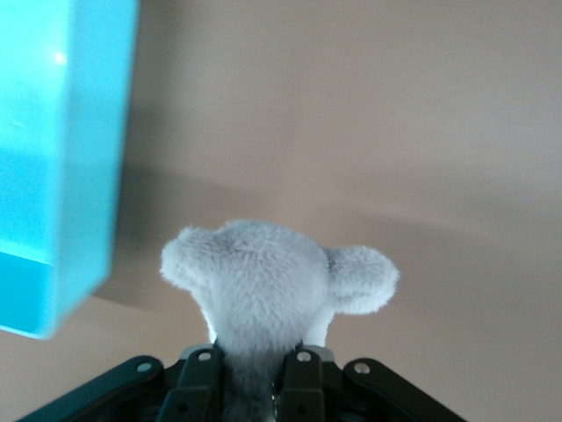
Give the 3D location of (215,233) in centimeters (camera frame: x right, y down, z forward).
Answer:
(-2.8, 0.8, 14.0)

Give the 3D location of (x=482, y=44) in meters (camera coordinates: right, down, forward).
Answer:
(0.174, -0.149, 0.295)

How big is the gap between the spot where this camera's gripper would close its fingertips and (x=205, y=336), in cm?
25.5

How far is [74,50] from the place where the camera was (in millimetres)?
235

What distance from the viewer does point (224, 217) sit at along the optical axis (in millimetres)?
354

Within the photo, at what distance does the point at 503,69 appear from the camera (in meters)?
0.30

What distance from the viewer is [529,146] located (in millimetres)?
313

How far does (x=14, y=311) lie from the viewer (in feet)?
1.03

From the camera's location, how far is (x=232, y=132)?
33.1 cm

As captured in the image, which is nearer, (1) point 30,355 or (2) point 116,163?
(2) point 116,163

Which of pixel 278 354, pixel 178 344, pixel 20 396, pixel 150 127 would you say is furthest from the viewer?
pixel 20 396

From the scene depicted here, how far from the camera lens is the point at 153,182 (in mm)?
350

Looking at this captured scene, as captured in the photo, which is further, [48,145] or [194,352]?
[48,145]

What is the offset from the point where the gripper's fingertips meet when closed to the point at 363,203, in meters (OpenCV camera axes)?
(0.089, -0.073, 0.175)

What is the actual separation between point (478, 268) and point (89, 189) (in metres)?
0.38

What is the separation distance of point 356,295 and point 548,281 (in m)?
0.32

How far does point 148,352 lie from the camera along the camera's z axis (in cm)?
40.5

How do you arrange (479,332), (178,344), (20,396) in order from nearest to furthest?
(479,332) → (178,344) → (20,396)

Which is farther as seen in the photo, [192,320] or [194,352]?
[192,320]

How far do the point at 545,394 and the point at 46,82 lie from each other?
0.62 m

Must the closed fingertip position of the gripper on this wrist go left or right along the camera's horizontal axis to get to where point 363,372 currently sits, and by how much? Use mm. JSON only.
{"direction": "right", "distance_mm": 36}

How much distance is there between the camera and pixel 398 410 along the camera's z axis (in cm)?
9.1

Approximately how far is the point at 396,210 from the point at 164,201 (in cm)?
23.7

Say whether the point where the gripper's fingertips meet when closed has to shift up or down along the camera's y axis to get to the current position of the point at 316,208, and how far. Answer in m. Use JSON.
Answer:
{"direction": "up", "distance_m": 0.068}

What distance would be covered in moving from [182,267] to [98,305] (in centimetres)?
32.8

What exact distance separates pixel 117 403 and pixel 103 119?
10.38 inches

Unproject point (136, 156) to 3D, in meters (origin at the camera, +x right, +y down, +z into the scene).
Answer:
(-0.150, -0.059, 0.345)
